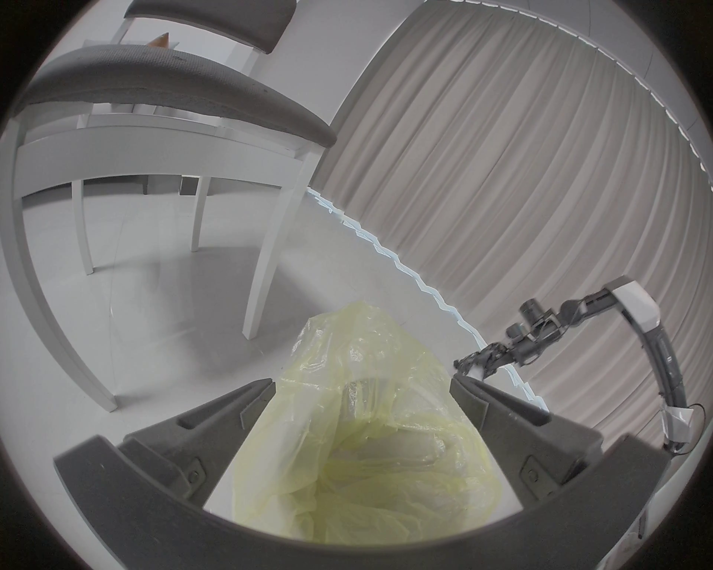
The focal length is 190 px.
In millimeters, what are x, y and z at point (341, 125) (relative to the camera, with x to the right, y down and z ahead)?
(-151, -1561, 1531)

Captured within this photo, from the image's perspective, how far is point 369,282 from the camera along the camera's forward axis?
0.948 meters

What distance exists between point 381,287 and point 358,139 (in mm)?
1392

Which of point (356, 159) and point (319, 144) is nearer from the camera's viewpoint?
point (319, 144)

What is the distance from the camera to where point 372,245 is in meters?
1.486

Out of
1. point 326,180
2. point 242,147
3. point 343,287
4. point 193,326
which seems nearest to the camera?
point 242,147

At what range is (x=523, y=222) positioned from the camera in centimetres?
90.0

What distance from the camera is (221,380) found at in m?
0.308

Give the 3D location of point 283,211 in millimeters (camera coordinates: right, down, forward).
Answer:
(-106, -108, 256)

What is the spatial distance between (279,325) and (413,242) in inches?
44.38

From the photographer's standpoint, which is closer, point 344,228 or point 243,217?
point 243,217

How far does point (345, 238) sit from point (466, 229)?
802 millimetres

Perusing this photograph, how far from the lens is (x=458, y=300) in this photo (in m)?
1.214

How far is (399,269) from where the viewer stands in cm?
136.9

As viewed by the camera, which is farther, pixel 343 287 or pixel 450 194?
pixel 450 194

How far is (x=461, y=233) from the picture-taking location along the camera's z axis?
112.9cm

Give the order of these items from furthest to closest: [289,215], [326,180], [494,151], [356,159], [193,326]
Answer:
[326,180], [356,159], [494,151], [193,326], [289,215]

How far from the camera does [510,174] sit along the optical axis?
0.882m

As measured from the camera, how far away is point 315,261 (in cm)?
84.9

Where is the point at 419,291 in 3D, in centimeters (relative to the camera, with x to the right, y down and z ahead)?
(40.4, 3.7, 121.7)

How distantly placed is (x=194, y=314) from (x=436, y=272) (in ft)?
4.240

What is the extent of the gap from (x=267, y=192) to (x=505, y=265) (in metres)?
1.679

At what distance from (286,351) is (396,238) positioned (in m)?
1.208
